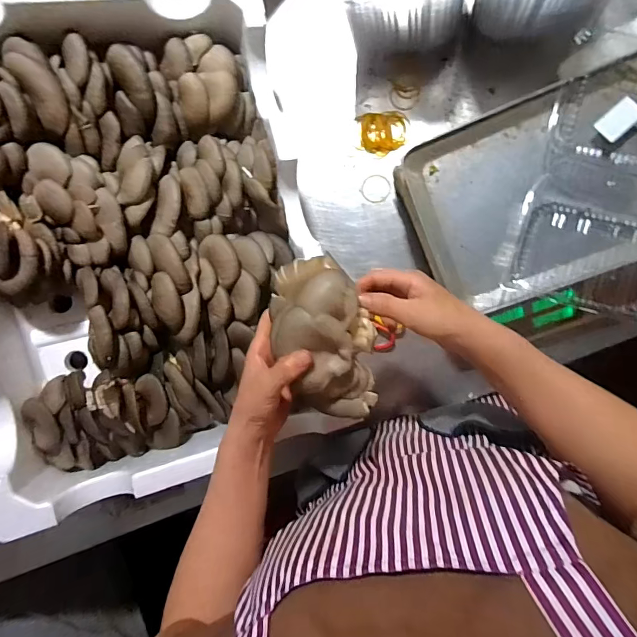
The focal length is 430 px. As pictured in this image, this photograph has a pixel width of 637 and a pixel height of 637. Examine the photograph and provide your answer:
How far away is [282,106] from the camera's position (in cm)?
70.0

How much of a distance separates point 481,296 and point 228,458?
1.212ft

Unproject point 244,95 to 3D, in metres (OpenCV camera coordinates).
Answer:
(-0.100, -0.301, 0.574)

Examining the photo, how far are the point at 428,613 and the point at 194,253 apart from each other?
45.3 centimetres

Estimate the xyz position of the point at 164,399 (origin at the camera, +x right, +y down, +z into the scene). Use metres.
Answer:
(-0.195, 0.103, 0.539)

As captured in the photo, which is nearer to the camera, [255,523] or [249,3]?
[255,523]

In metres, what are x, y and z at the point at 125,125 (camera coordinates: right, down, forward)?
(-0.242, -0.242, 0.535)

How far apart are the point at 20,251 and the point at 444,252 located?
0.51 m

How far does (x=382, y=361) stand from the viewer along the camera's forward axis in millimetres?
674

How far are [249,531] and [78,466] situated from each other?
0.26m

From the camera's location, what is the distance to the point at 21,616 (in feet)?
3.34

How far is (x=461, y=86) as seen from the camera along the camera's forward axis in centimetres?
63.0

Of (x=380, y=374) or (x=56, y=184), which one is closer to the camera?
(x=56, y=184)

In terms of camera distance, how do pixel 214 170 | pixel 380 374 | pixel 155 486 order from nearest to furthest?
pixel 155 486
pixel 214 170
pixel 380 374

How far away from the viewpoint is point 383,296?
439 mm

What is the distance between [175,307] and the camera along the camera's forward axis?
1.698 feet

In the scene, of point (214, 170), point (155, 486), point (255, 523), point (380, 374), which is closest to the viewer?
point (255, 523)

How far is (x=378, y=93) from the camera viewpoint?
646 mm

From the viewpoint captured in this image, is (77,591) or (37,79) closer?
(37,79)

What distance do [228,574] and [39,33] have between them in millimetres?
632

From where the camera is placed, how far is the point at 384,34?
0.56m

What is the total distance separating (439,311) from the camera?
0.42 metres

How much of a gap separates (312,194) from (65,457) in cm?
49.9
